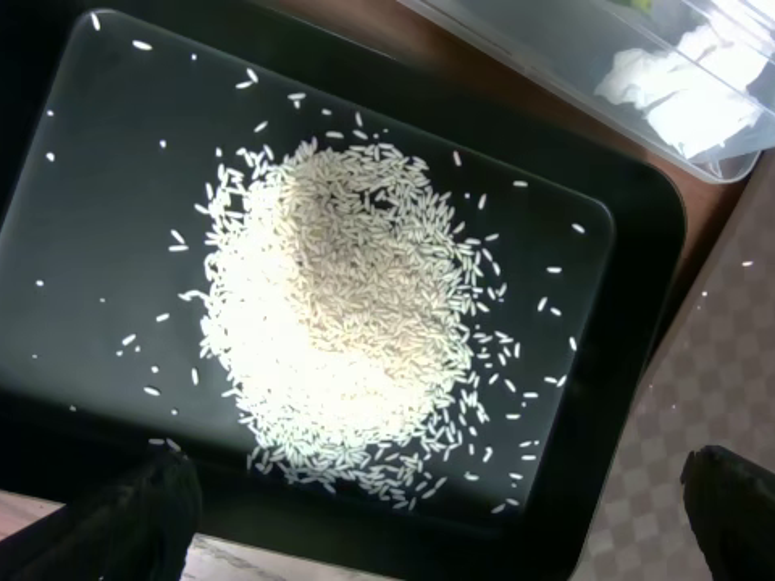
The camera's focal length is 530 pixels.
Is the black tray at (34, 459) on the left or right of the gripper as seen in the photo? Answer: Left.
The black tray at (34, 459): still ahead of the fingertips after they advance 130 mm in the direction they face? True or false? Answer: False.
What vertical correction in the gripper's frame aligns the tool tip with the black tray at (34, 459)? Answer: Down 72 mm.
